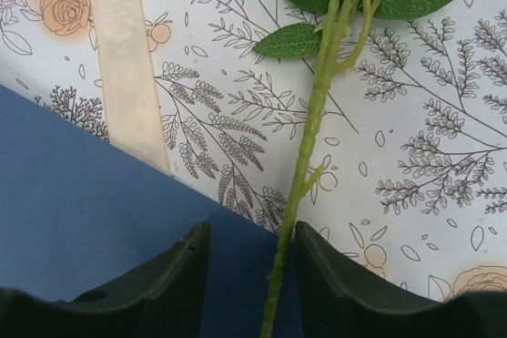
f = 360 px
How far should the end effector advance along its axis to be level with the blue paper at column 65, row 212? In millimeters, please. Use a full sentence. The along-axis distance from the fingertips to the blue paper at column 65, row 212 works out to 10 mm.
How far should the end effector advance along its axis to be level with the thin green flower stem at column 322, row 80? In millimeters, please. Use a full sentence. The along-axis distance from the fingertips to the thin green flower stem at column 322, row 80 works out to 51 mm.
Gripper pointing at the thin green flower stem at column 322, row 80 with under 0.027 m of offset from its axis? no
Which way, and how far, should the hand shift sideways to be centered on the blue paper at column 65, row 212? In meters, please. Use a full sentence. For the fingers to line up with the blue paper at column 65, row 212, the hand should shift 0.08 m to the left.
